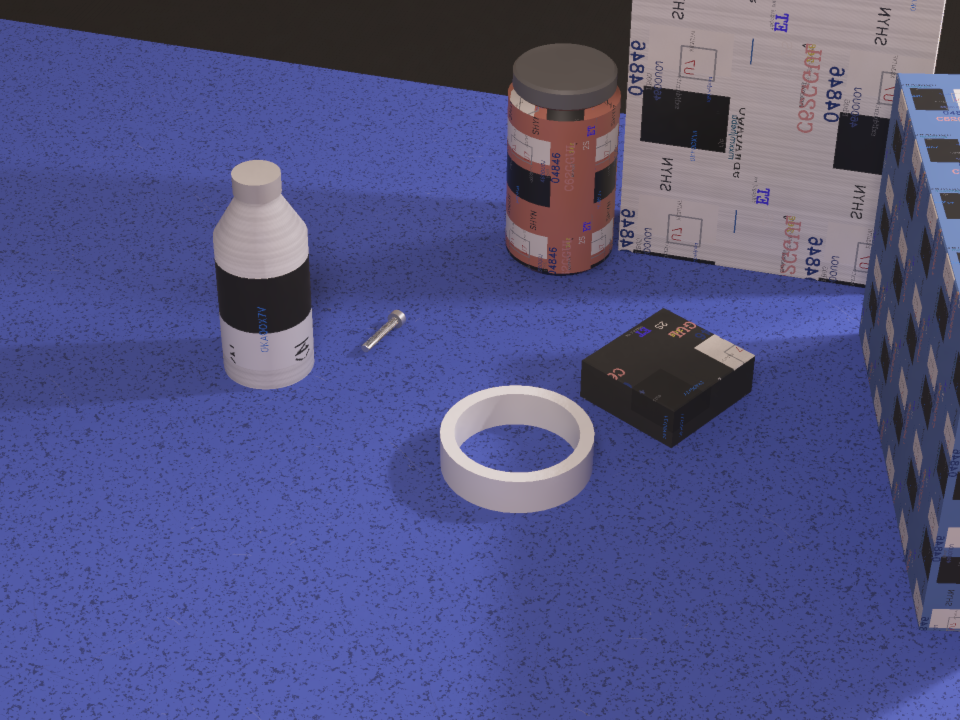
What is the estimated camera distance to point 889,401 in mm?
1215

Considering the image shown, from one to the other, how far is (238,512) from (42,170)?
0.43 metres

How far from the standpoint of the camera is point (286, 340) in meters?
1.26

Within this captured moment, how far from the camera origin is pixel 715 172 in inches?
53.31

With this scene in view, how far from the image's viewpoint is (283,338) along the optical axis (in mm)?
1261

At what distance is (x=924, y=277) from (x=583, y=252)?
0.31 metres

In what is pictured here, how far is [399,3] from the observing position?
339.9 centimetres

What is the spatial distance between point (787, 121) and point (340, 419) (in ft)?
1.16

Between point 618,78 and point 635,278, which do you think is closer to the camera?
point 635,278

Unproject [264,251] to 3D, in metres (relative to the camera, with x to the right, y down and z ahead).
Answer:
(-0.131, -0.066, 1.222)

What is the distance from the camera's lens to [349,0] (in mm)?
3407

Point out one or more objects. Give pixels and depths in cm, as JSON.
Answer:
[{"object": "bottle", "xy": [263, 282], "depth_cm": 123.2}]

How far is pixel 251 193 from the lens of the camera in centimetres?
121.1

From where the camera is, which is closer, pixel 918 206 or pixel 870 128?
pixel 918 206

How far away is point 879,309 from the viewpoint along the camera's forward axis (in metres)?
1.26

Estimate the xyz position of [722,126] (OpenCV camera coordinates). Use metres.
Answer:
(0.161, -0.155, 1.332)

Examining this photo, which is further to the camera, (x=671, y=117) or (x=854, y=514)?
(x=671, y=117)

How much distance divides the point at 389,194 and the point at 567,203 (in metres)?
0.18
